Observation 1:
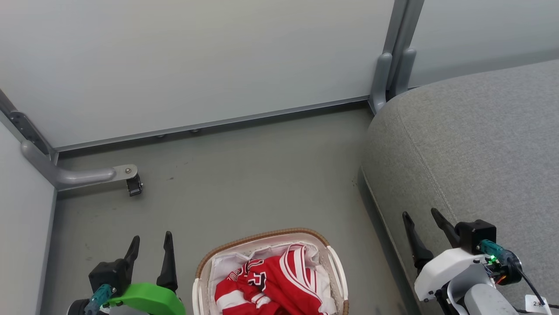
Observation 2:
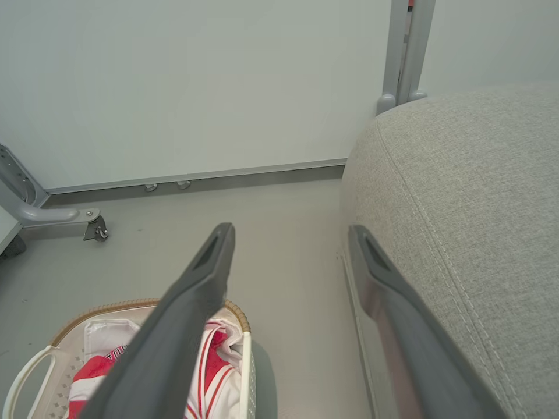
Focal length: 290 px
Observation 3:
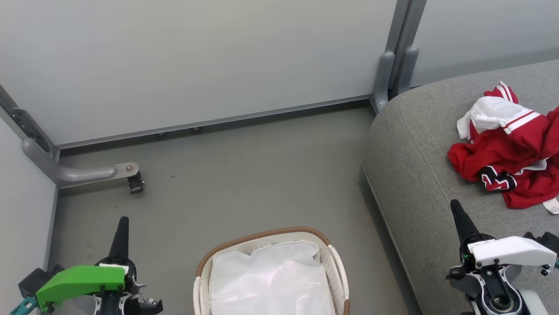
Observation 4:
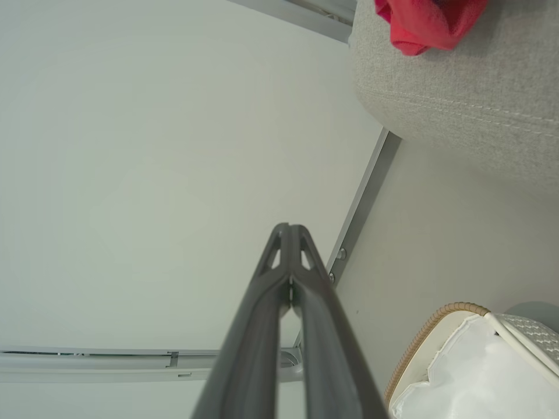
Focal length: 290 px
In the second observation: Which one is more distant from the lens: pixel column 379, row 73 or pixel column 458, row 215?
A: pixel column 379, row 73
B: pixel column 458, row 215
A
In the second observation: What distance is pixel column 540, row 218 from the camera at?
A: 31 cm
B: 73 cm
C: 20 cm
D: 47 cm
C
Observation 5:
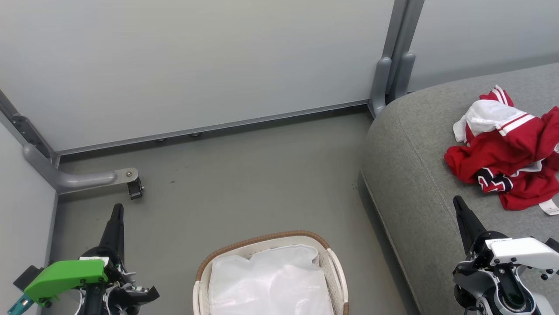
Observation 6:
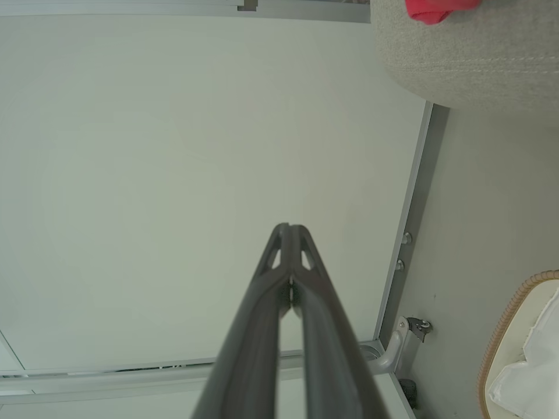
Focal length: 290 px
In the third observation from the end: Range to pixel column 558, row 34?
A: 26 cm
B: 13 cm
B
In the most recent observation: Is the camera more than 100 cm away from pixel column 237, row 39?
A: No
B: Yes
A
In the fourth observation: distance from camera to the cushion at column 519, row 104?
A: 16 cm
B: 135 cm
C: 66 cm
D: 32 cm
A
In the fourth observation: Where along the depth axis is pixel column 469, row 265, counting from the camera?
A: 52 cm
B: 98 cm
A
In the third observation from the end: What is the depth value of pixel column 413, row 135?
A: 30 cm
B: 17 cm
A
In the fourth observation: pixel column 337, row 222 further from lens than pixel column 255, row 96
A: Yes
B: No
A
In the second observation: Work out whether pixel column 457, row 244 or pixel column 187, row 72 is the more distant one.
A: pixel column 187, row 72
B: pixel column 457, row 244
A
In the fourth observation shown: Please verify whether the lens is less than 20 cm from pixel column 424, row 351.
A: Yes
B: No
B
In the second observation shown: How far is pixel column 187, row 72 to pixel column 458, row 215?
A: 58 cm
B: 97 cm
A
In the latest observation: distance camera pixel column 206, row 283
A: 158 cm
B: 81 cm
B
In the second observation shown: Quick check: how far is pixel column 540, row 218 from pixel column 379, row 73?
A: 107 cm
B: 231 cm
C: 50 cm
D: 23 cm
C
